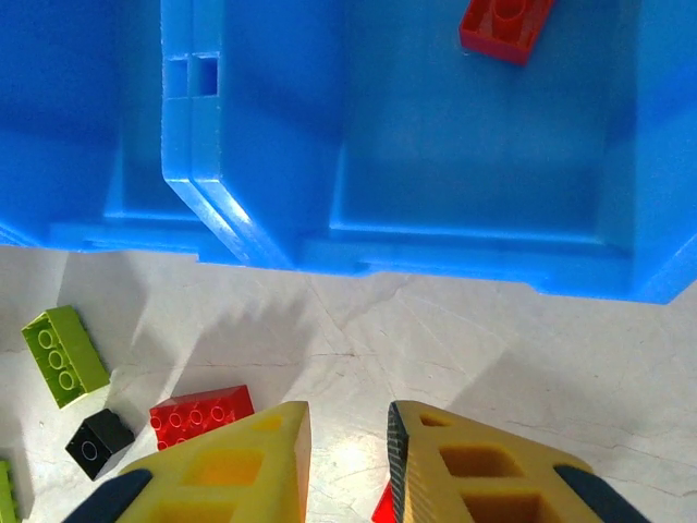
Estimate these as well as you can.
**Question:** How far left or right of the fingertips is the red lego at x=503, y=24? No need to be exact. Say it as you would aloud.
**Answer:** right seven centimetres

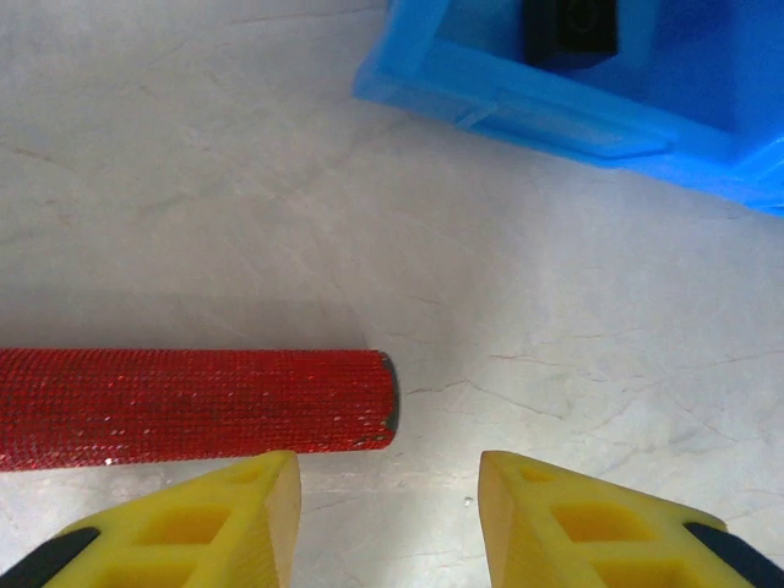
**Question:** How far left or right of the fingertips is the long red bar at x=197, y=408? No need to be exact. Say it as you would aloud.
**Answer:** left six centimetres

